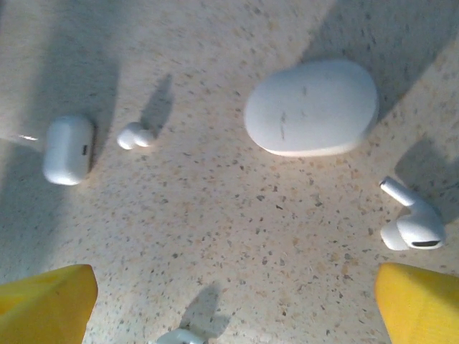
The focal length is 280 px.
left or right the smaller white case near (68, 149) ... left
the smaller white case near (68, 149) camera depth (centimetres) ... 22.1
